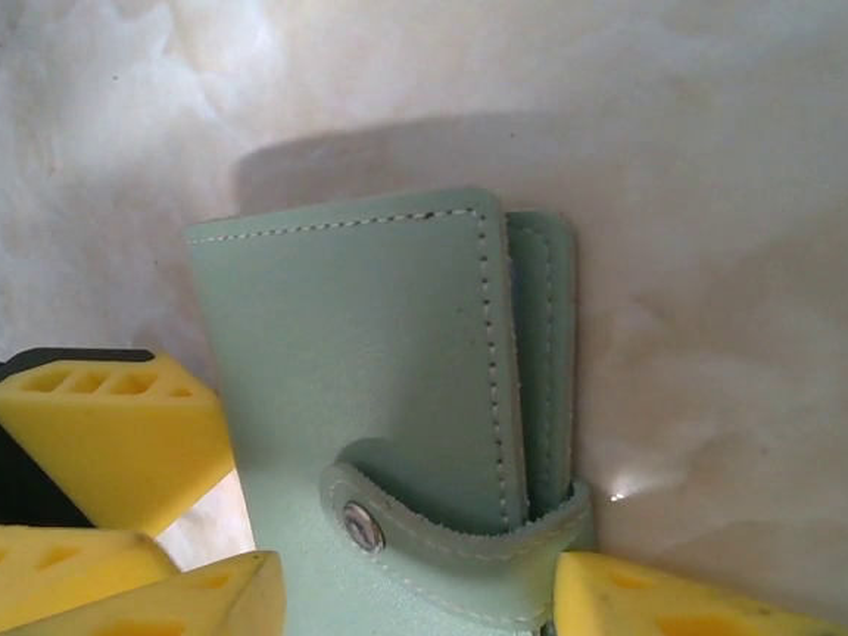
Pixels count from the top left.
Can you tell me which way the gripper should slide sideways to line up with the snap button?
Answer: left
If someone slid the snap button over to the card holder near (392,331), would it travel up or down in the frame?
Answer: up
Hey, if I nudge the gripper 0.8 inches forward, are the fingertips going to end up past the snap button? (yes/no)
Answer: yes
